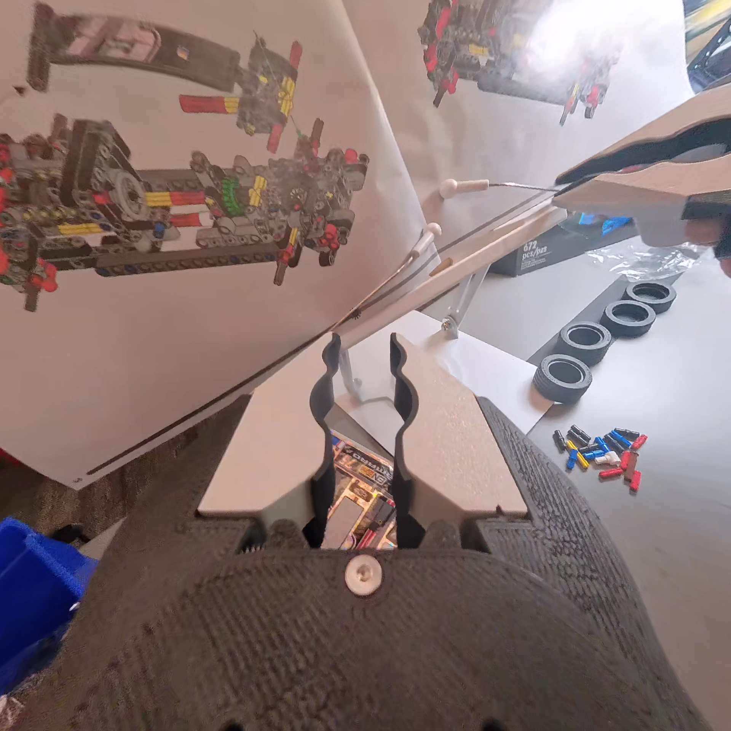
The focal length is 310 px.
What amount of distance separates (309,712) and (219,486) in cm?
4.3

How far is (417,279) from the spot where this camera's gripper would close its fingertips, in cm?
5.1

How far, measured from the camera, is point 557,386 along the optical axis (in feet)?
0.888

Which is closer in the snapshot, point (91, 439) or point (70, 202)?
point (70, 202)

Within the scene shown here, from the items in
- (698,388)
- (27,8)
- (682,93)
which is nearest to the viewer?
(27,8)

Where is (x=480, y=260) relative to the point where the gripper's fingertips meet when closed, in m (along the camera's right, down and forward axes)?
(0.069, -0.048, 0.031)

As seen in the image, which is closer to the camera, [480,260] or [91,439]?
[91,439]

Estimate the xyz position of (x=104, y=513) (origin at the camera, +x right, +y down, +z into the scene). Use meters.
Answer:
(-1.019, 0.579, 1.198)

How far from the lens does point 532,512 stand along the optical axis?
0.064 meters

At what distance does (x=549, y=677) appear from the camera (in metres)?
0.040

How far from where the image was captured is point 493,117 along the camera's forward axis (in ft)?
0.595

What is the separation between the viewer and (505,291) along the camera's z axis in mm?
407

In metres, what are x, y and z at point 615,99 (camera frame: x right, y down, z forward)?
(0.171, -0.182, 0.210)

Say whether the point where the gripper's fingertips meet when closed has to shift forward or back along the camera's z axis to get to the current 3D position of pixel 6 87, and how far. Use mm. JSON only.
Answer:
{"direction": "back", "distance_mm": 52}

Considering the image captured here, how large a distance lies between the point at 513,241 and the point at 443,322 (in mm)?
175

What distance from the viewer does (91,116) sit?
4.32 inches

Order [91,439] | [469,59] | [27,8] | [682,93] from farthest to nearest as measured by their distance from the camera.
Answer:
1. [682,93]
2. [469,59]
3. [91,439]
4. [27,8]

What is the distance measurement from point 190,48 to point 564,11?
21.9 centimetres

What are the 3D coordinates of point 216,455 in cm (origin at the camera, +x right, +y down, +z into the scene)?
(-3.7, 2.2, 7.5)

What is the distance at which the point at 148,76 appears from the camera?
0.112 meters

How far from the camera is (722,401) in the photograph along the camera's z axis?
0.254 meters

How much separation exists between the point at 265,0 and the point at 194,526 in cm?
18.1

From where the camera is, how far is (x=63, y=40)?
0.102 m

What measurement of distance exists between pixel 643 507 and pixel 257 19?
352 mm

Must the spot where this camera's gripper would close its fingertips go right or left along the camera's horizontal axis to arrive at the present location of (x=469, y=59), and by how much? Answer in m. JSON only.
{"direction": "right", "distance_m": 0.057}

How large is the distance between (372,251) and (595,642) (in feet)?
0.503

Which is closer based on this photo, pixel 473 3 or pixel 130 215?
pixel 130 215
